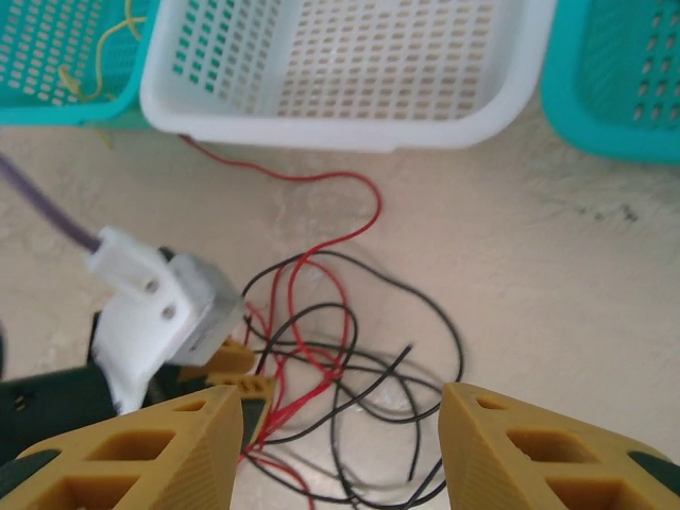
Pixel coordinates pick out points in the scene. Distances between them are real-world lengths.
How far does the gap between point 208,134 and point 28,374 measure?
401 mm

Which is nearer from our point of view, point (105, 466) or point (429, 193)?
point (105, 466)

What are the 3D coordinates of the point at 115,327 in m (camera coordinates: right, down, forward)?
(-0.104, 0.035, 0.195)

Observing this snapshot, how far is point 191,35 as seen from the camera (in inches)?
12.50

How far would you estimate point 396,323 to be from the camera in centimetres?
30.4

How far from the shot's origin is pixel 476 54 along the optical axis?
0.997ft

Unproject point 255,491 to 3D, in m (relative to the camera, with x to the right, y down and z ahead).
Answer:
(-0.065, 0.190, 0.330)

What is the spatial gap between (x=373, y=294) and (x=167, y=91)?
213mm

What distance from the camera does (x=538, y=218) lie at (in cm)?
27.5

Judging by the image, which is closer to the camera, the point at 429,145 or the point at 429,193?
the point at 429,145

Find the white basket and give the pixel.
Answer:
(351, 117)

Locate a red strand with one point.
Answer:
(320,176)

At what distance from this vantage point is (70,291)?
1.523 ft

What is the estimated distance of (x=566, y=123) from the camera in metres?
0.179

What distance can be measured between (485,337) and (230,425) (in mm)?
227

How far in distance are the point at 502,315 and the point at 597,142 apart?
0.135 m

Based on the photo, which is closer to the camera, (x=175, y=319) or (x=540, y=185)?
(x=175, y=319)

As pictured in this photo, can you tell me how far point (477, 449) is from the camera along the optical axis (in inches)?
2.79

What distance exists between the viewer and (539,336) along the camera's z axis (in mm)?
264
